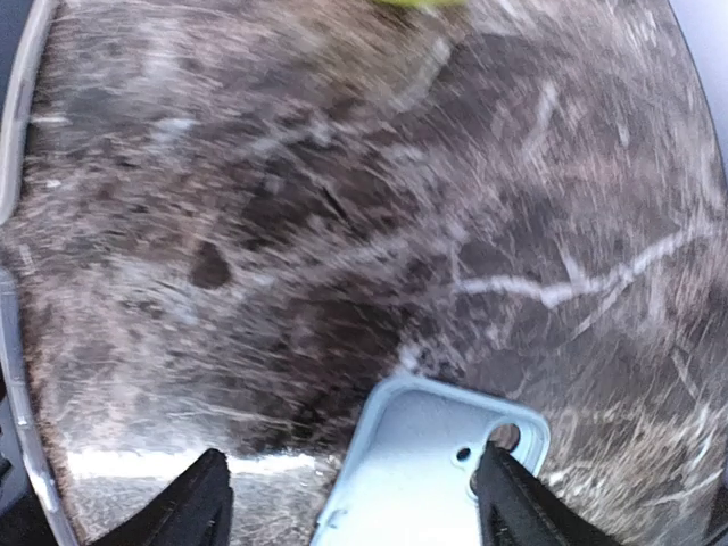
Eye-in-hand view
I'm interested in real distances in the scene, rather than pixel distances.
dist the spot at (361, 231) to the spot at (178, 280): 0.067 meters
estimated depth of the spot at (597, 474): 0.147 meters
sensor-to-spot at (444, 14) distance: 0.141 meters
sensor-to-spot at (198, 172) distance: 0.129 meters
